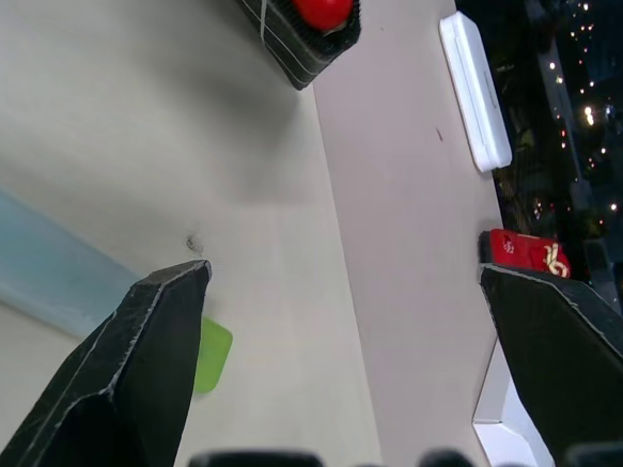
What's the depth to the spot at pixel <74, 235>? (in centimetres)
13 cm
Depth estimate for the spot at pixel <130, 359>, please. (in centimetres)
6 cm
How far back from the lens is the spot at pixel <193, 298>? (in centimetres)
9 cm
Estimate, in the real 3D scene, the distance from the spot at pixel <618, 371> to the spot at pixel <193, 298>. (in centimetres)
8 cm
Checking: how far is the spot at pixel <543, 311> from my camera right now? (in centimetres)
8 cm
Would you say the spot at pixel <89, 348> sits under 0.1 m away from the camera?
yes
